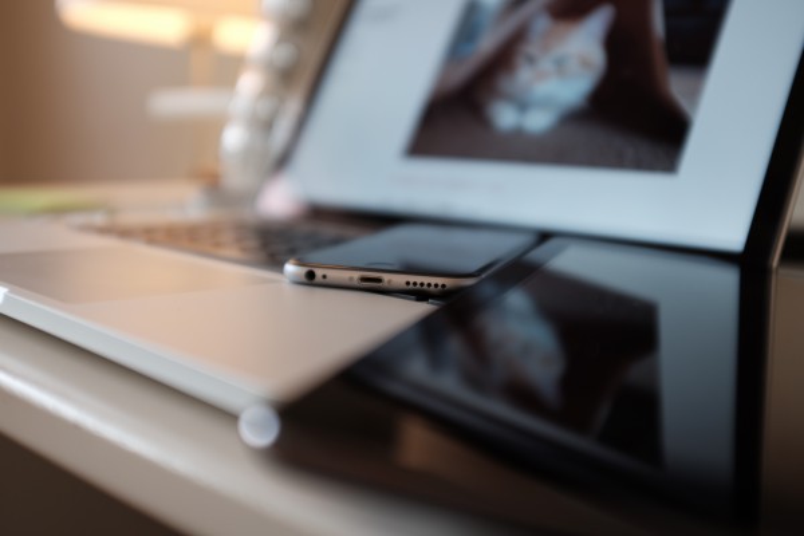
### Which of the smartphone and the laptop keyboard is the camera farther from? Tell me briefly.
Farther: the laptop keyboard

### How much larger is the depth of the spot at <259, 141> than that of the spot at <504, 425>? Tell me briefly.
About 14.9 in.

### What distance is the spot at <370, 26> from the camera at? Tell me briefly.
The spot at <370, 26> sits about 20.0 in away.

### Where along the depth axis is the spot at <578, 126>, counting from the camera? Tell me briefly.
Somewhere near 16.5 in.

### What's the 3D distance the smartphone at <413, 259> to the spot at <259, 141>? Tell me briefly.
Close to 11.6 in.

